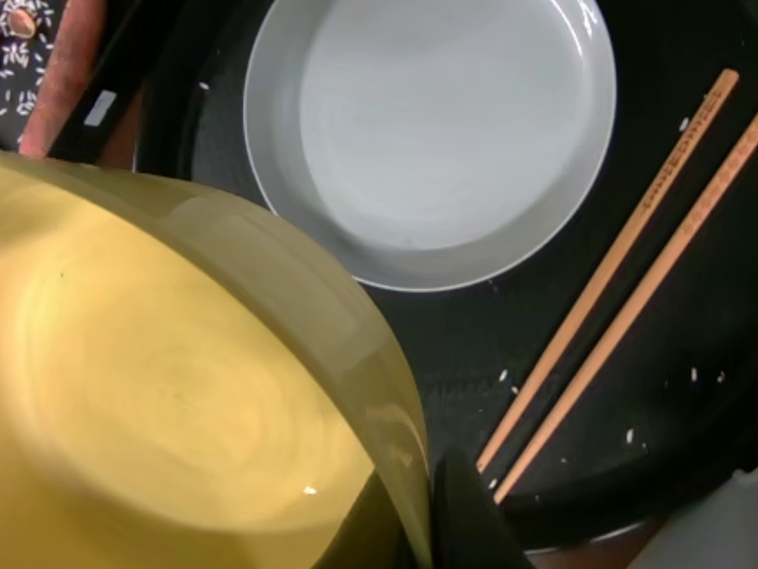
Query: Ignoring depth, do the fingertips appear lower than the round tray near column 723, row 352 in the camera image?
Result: yes
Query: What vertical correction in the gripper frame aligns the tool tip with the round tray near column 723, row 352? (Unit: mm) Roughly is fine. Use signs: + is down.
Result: 81
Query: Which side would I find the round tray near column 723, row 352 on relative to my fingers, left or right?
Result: right
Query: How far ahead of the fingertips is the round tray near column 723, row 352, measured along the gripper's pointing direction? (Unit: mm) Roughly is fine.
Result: 158
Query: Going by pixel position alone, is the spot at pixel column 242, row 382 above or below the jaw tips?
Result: above
